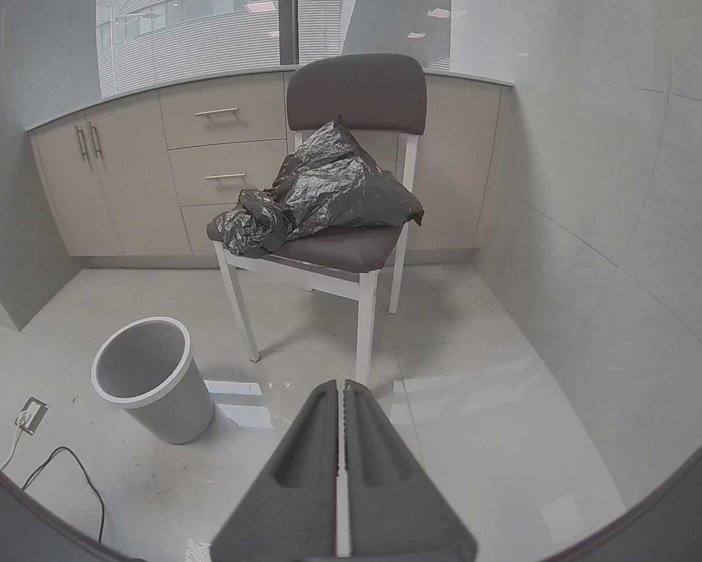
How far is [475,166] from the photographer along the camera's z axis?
88.5cm

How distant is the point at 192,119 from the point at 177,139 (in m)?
0.095

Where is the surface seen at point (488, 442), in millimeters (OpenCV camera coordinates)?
(344, 412, 584)

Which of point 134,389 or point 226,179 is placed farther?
point 226,179

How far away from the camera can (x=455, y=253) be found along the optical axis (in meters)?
1.142

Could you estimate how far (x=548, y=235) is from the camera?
70.1cm

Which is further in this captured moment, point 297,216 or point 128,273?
point 128,273

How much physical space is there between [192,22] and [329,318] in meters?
1.553

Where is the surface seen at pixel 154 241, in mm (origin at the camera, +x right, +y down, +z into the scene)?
(-848, -146, 964)

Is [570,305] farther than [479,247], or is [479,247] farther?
[479,247]

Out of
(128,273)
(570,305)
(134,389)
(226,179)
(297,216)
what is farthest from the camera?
(128,273)

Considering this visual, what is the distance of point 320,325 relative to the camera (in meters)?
0.902

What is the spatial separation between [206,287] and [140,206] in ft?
1.440

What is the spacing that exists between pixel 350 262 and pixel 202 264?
98.1 cm

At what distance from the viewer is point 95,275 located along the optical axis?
102.3 centimetres

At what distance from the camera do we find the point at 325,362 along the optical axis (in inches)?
30.72

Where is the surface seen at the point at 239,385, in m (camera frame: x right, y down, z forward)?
(-0.308, 0.298, 0.694)

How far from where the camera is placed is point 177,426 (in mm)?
486

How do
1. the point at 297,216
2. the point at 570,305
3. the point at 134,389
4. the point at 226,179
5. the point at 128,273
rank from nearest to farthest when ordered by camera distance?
the point at 297,216, the point at 134,389, the point at 570,305, the point at 226,179, the point at 128,273

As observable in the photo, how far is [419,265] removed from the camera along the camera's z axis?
1200mm

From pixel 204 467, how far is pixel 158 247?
89.9 centimetres

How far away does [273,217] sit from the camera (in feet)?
1.343

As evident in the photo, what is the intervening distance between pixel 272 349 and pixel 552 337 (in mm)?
869
